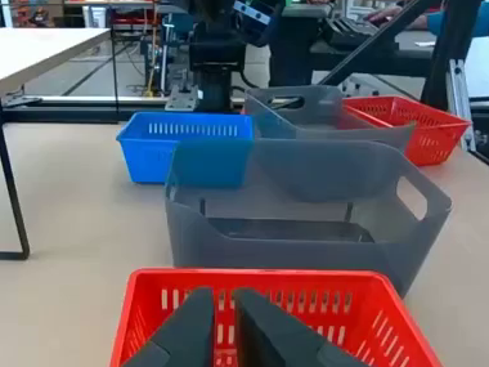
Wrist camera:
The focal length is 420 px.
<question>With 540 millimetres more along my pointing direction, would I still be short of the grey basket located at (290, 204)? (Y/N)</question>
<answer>N</answer>
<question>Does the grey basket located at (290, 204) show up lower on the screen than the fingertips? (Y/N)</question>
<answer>N</answer>
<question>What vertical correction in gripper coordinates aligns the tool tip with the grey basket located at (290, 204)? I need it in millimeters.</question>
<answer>down by 61</answer>
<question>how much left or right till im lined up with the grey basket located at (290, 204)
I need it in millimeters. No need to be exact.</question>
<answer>right by 93</answer>
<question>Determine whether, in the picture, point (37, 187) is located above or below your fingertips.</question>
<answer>above</answer>
